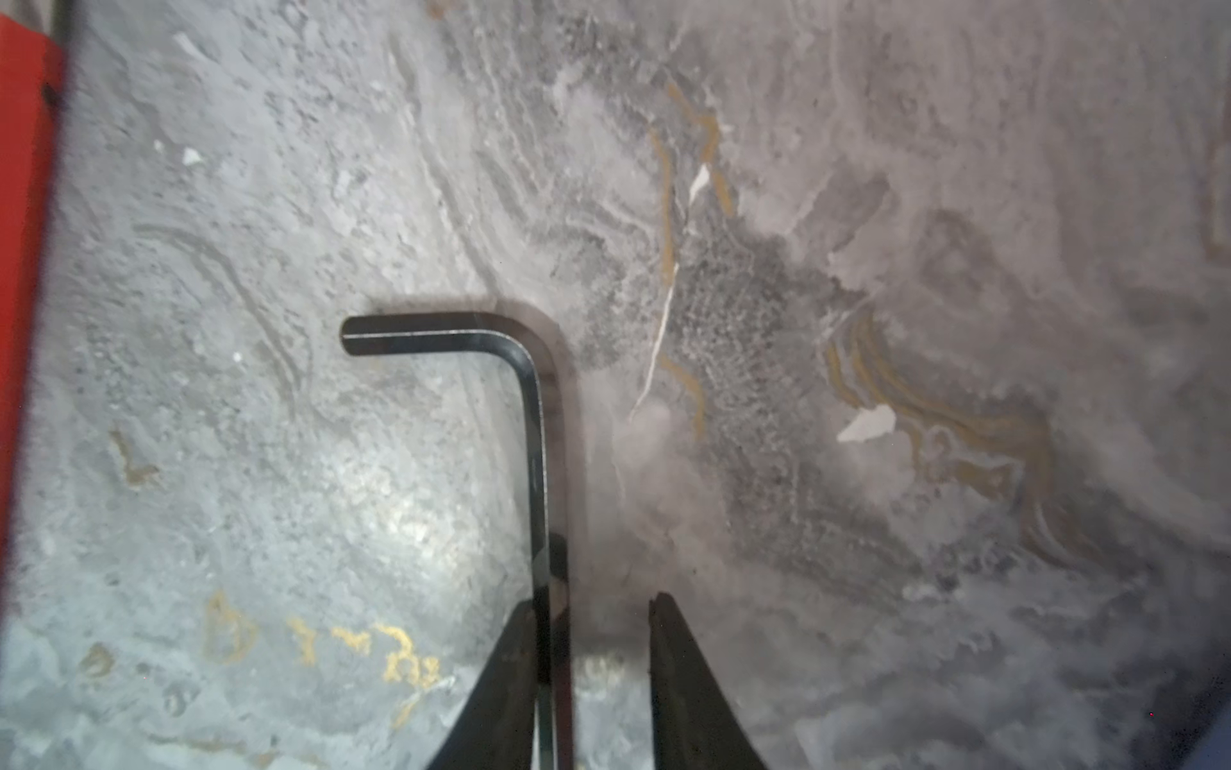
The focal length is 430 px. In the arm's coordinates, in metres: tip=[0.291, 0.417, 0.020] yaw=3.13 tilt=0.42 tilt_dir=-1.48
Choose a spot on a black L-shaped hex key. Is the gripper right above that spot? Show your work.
Black L-shaped hex key: pixel (420, 332)
Spot straight below the gripper: (582, 607)
Error right in the picture ≈ -0.035 m
Error up in the picture ≈ 0.060 m
Picture right, in the arm's axes = (cos(yaw), sin(yaw)) = (cos(3.13), sin(3.13)) = (-1.000, 0.012)
Picture up, in the arm's axes = (-sin(yaw), cos(yaw)) = (-0.012, -1.000)
Move = error right × picture right + error up × picture up = -0.035 × (-1.000, 0.012) + 0.060 × (-0.012, -1.000) = (0.034, -0.060) m
Target = tip + move = (0.291, 0.417) + (0.034, -0.060) = (0.325, 0.357) m
Distance to move = √(0.034² + (-0.060)²) = 0.069 m
Lined up (within 0.02 m)? 0.069 ≥ 0.02, so no
